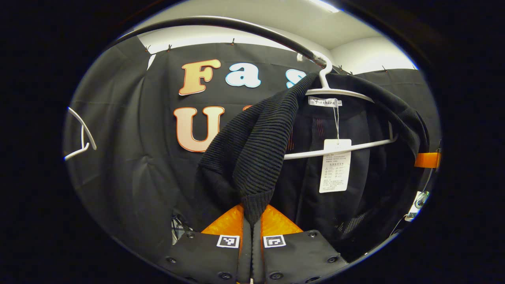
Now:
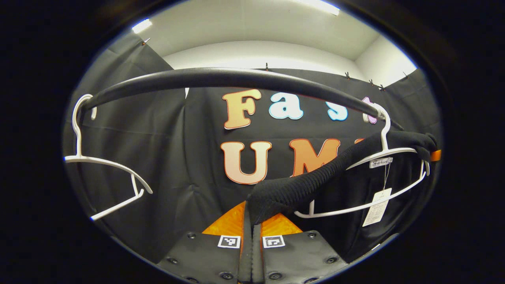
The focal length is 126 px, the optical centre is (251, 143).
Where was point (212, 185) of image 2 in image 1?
[165, 156]
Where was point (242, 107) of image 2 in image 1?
[199, 75]
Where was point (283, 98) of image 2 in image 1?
[242, 68]
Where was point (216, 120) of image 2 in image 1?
[172, 88]
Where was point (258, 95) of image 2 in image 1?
[217, 65]
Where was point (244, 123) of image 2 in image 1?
[199, 89]
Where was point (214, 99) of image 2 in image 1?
[173, 69]
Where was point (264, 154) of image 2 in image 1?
[216, 118]
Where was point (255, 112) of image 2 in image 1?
[212, 79]
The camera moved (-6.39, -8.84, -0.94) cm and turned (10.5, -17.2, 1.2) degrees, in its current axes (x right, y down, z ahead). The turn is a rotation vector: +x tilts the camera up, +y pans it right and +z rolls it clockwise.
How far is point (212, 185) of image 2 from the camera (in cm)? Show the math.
Same point in image 1: (165, 156)
Lens distortion: too large to triangulate
Depth: about 78.7 cm
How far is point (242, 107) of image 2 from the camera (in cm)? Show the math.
Same point in image 1: (199, 75)
Lens distortion: too large to triangulate
Depth: about 82.0 cm
